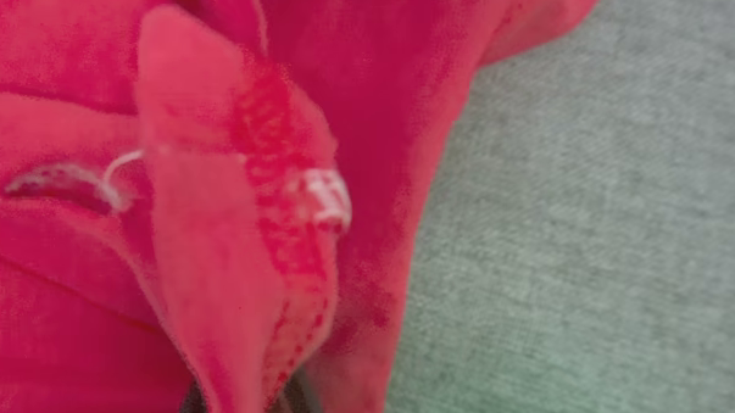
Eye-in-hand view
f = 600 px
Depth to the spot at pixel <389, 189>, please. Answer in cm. 10.0 centimetres
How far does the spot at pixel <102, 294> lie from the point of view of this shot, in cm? 9.3 centimetres
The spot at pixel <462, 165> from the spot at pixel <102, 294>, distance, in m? 0.064 metres
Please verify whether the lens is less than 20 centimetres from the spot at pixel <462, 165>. yes
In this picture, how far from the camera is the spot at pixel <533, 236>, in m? 0.107 metres
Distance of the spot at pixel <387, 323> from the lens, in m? 0.097 metres
